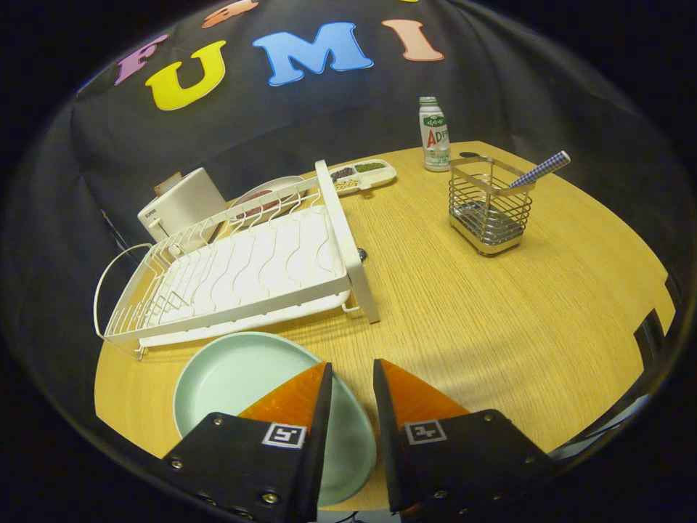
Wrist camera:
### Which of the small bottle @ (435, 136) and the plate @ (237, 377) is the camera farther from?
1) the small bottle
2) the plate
1

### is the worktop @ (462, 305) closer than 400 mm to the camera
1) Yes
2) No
1

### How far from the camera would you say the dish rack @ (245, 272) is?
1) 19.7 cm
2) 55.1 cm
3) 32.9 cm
3

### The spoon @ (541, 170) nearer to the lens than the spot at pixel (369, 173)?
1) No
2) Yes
2

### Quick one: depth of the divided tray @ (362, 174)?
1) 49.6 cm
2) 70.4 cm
1

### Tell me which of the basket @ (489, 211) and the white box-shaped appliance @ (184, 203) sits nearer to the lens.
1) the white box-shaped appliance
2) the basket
2

